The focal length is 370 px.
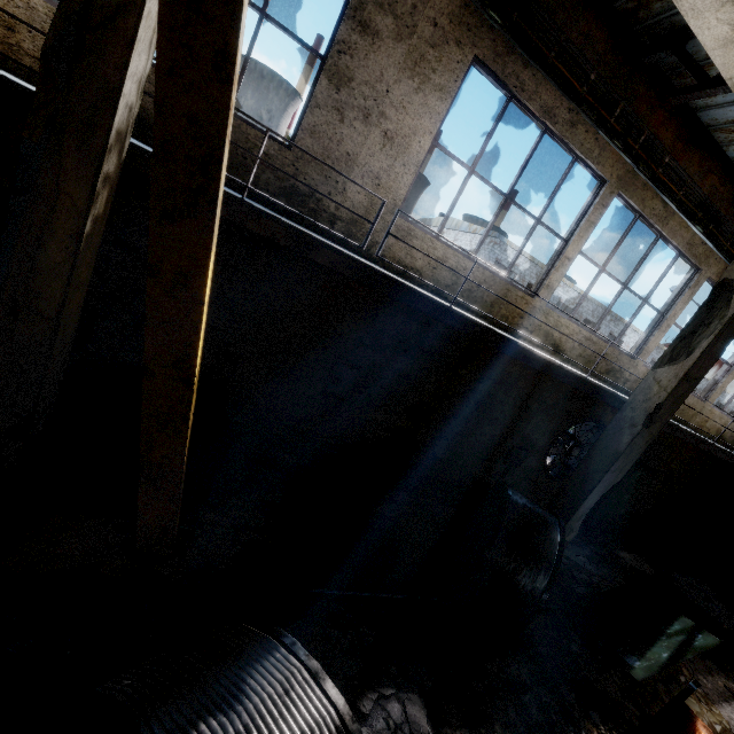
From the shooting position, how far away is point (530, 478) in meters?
10.6

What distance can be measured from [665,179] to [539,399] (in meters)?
5.35

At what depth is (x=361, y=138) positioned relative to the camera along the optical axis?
5809mm

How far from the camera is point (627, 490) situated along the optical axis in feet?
37.2

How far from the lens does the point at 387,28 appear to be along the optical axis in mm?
5320

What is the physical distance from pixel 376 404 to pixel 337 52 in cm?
602

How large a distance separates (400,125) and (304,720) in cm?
699

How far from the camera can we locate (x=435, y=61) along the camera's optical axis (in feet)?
18.6

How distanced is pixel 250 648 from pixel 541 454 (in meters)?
9.95

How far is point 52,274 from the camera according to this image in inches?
113

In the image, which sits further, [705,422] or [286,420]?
[705,422]

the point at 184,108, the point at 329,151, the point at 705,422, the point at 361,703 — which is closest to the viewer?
the point at 184,108

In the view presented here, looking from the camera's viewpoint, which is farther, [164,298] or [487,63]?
[487,63]

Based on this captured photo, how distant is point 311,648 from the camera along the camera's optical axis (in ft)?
13.8

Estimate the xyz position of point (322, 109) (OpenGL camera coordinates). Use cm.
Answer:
(-66, 386, -550)

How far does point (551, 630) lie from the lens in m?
6.41

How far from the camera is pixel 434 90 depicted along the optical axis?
582 cm

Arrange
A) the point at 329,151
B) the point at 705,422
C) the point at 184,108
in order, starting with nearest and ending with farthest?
the point at 184,108 < the point at 329,151 < the point at 705,422

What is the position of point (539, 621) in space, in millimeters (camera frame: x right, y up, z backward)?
(3050, -4488, -6484)

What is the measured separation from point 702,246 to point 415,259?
740cm

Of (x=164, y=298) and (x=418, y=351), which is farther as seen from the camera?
(x=418, y=351)

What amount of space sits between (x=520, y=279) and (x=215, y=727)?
3730 centimetres

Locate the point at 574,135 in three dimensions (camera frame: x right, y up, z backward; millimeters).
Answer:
(3818, 4263, -6770)
